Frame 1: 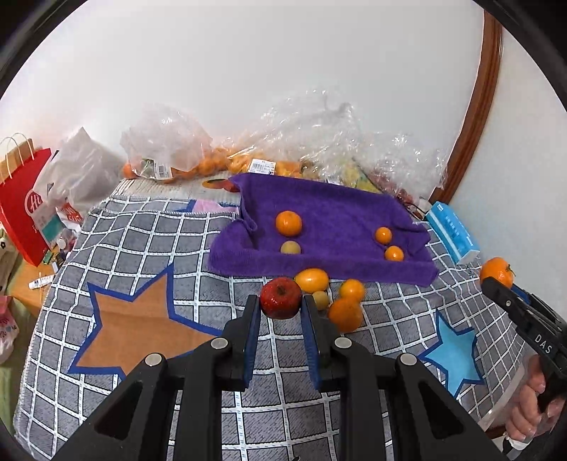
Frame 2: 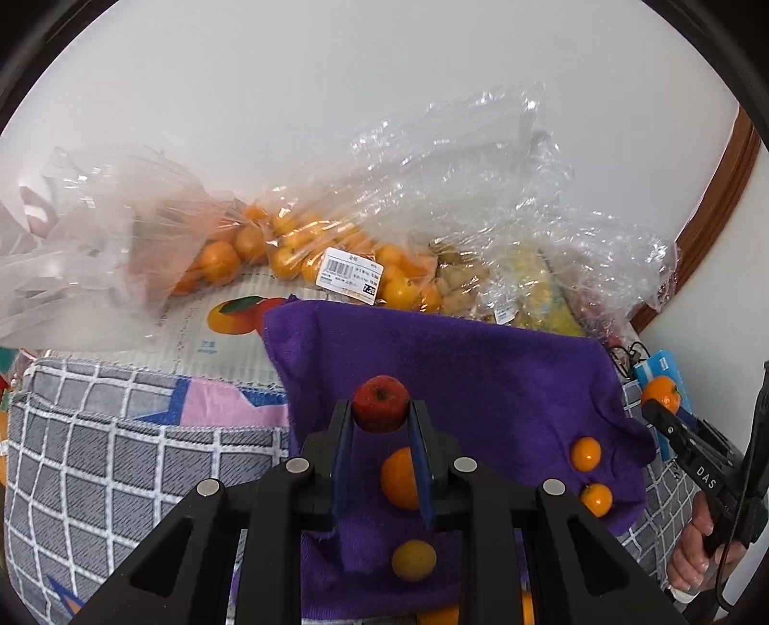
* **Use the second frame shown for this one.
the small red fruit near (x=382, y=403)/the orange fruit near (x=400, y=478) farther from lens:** the orange fruit
